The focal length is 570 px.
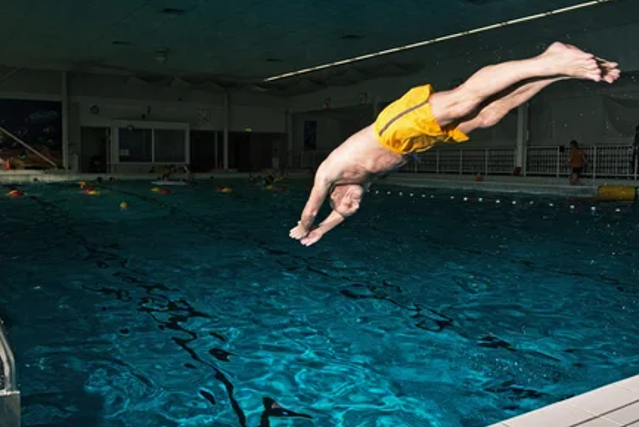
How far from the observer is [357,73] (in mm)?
17752

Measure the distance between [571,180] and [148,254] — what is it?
11.6 metres

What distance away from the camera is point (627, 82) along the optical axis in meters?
16.1

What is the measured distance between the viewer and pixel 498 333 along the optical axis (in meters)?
4.30

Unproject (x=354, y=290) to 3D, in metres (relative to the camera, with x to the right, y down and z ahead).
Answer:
(0.34, 0.74, 5.56)

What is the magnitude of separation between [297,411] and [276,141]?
975 inches

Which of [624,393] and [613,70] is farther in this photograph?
[624,393]

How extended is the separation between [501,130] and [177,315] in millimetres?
17585

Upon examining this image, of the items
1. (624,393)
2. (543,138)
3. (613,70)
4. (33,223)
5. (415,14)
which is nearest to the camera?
(613,70)

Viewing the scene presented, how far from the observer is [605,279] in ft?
19.4

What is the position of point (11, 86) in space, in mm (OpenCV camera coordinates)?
(-10825, -4459, 19877)

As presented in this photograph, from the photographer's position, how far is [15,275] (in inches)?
231

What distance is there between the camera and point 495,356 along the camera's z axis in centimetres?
384

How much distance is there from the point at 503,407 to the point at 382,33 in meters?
11.9

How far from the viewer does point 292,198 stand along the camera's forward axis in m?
14.9

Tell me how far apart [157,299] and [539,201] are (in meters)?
10.6

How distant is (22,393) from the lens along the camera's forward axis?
321cm

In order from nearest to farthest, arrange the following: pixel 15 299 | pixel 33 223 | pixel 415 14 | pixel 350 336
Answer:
pixel 350 336
pixel 15 299
pixel 33 223
pixel 415 14

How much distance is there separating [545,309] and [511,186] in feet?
37.0

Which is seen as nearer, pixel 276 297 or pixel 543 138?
pixel 276 297

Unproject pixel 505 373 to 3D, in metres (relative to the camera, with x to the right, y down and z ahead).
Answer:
(1.15, 0.99, 3.57)

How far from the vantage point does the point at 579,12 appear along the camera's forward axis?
462 inches

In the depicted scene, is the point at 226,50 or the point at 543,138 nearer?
the point at 226,50
